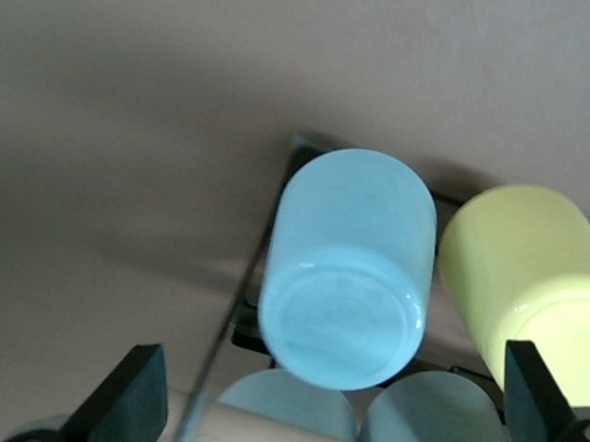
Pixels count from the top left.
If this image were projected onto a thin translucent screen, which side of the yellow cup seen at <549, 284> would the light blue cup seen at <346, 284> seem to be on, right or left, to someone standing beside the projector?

Left.

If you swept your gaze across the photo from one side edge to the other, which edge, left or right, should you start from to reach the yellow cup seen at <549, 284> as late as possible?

Left.

